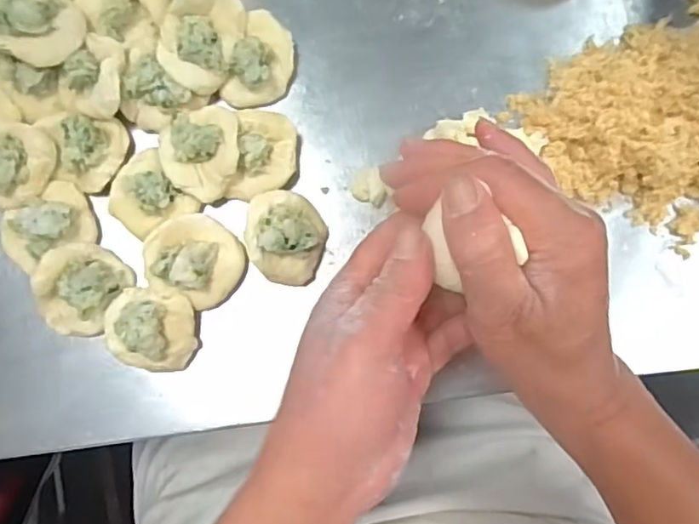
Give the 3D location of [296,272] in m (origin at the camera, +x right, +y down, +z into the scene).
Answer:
(-0.033, 0.007, 0.366)

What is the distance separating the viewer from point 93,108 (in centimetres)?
35.9

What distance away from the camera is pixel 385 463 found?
0.249 metres

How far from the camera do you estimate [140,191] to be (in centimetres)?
35.4

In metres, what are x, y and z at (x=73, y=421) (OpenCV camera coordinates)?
(-0.177, 0.102, 0.371)

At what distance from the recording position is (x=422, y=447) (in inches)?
17.47

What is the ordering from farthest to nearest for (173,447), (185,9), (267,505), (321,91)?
1. (173,447)
2. (321,91)
3. (185,9)
4. (267,505)

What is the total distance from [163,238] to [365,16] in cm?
20.0

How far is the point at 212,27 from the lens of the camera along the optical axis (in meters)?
0.361

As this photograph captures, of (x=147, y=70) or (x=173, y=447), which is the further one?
(x=173, y=447)

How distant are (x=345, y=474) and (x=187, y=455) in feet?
0.982

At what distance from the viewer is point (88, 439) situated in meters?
0.371

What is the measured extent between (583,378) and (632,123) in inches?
7.74

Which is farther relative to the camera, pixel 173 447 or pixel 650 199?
pixel 173 447

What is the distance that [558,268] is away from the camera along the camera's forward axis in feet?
0.795

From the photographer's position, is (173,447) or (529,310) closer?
(529,310)

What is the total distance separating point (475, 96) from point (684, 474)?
25.5cm

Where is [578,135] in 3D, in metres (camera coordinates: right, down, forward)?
(0.148, -0.082, 0.380)

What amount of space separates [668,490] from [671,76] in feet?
0.848

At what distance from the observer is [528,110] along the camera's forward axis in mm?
391

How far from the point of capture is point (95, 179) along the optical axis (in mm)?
366

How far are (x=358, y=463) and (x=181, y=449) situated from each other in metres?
0.303

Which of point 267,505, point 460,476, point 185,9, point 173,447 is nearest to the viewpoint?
point 267,505
